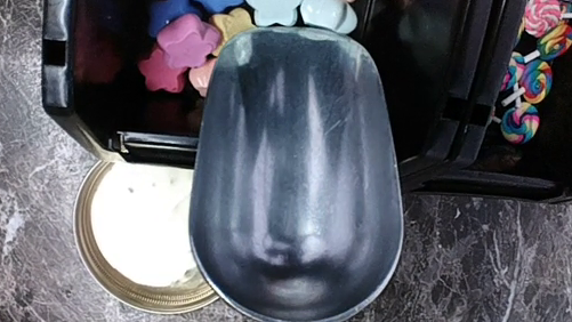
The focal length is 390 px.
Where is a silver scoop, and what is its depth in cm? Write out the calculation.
Pixel: (298, 224)
Opposite edges: (190, 222), (402, 222)
Size in pixels = 402 − 190 = 212 px
True size ≈ 6.1 cm
Distance from the camera = focal length × true size / size in pixels = 390 × 6.1 / 212 = 11.2 cm
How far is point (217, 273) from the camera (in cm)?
10.0
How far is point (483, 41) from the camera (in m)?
0.100
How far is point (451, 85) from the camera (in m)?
0.106
